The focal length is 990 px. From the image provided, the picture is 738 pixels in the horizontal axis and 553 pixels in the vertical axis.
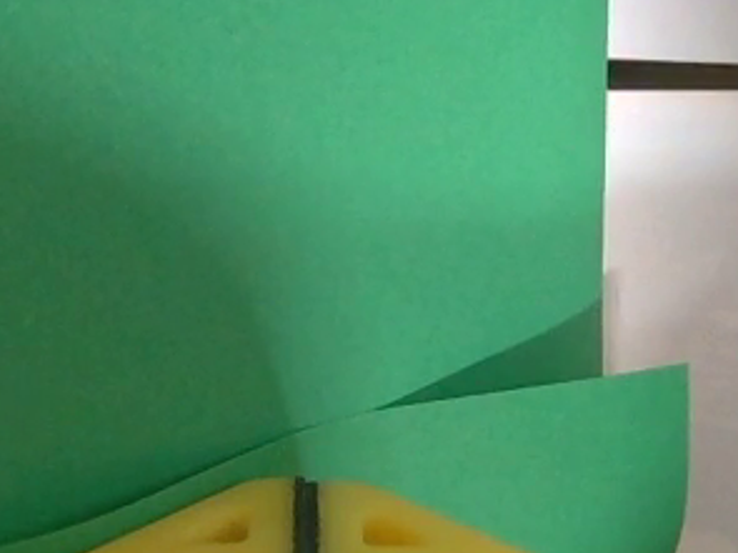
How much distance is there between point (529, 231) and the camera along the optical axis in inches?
4.72

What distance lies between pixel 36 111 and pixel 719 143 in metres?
0.109

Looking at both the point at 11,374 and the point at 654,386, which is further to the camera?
the point at 654,386

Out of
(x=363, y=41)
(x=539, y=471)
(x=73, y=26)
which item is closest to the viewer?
(x=73, y=26)

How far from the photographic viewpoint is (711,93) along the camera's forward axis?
0.147 metres

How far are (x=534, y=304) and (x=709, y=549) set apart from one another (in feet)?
0.218

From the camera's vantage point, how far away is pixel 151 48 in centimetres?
8.0

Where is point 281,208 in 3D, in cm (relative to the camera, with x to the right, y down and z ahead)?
(-0.8, -0.6, 9.3)

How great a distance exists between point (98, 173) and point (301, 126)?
0.071ft

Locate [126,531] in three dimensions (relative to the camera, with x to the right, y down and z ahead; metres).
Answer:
(-0.021, 0.022, 0.085)

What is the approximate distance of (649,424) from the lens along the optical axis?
5.52 inches

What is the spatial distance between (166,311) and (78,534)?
0.77 inches

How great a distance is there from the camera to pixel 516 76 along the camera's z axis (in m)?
0.114

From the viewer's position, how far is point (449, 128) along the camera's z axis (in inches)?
4.22

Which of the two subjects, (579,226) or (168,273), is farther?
(579,226)

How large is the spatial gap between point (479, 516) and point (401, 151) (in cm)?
4.4

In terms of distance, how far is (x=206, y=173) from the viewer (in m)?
0.086

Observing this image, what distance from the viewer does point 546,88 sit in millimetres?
119

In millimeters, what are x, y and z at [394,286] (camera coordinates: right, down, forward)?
(2, 1, 105)

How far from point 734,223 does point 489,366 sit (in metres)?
0.060

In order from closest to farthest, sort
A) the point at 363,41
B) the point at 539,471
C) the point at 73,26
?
the point at 73,26, the point at 363,41, the point at 539,471

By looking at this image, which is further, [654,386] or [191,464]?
[654,386]

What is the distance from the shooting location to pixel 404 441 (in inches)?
4.22
